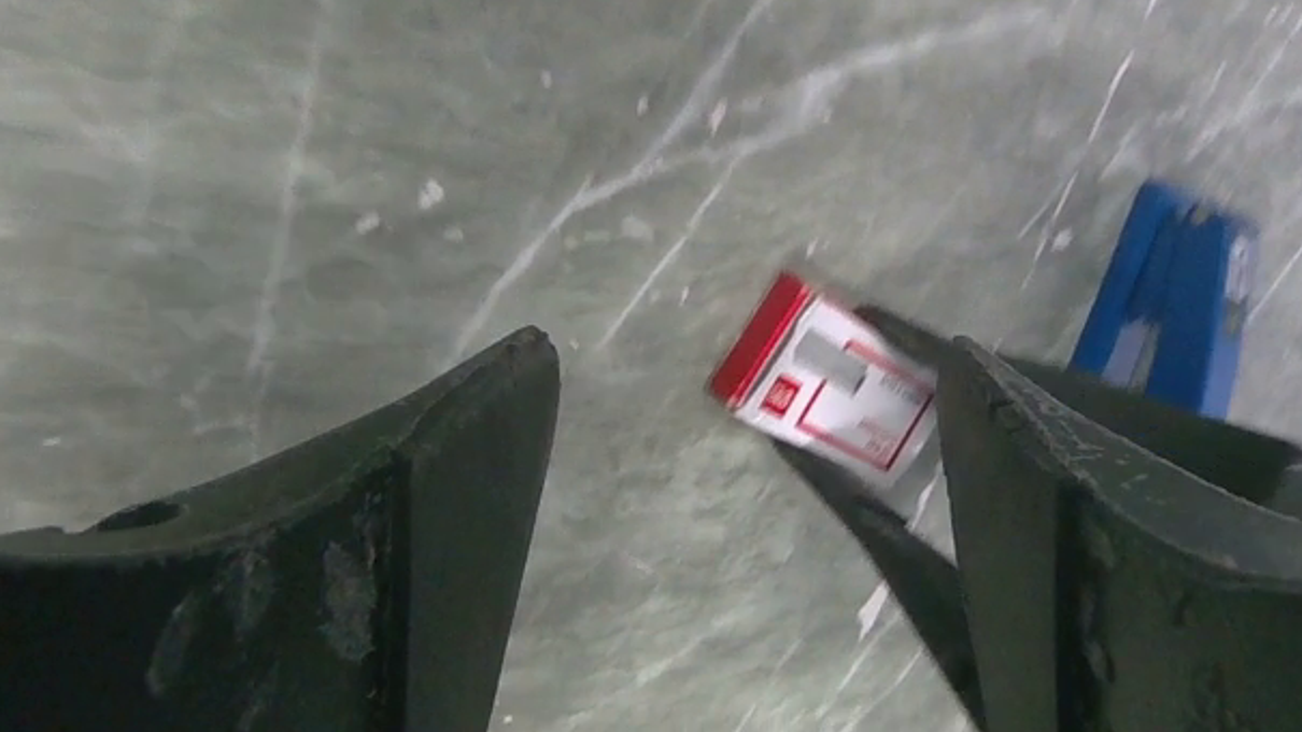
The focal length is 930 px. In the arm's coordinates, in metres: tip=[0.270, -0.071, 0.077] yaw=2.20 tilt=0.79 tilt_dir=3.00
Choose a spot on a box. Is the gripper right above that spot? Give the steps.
Box: pixel (825, 384)
Where the gripper would land: (567, 216)
Gap right in the image ≈ 0.064 m
Gap up in the image ≈ -0.055 m
Image right, in the arm's axes = (cos(yaw), sin(yaw)) = (cos(2.20), sin(2.20)) = (-0.589, 0.808)
Image up, in the arm's axes = (-sin(yaw), cos(yaw)) = (-0.808, -0.589)
Move = gap right × image right + gap up × image up = 0.064 × (-0.589, 0.808) + (-0.055) × (-0.808, -0.589) = (0.007, 0.084) m
Goal = tip + move = (0.270, -0.071) + (0.007, 0.084) = (0.277, 0.013) m
Length of the move = √(0.007² + 0.084²) = 0.084 m
Lined up (within 0.02 m)? 0.084 ≥ 0.02, so no
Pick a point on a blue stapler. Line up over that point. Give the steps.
Blue stapler: pixel (1173, 287)
Where the gripper would land: (567, 216)
Gap right in the image ≈ 0.204 m
Gap up in the image ≈ -0.057 m
Image right, in the arm's axes = (cos(yaw), sin(yaw)) = (cos(2.20), sin(2.20)) = (-0.589, 0.808)
Image up, in the arm's axes = (-sin(yaw), cos(yaw)) = (-0.808, -0.589)
Move = gap right × image right + gap up × image up = 0.204 × (-0.589, 0.808) + (-0.057) × (-0.808, -0.589) = (-0.074, 0.198) m
Goal = tip + move = (0.270, -0.071) + (-0.074, 0.198) = (0.196, 0.127) m
Length of the move = √((-0.074)² + 0.198²) = 0.211 m
Lined up before moving (within 0.02 m)? 0.211 ≥ 0.02, so no
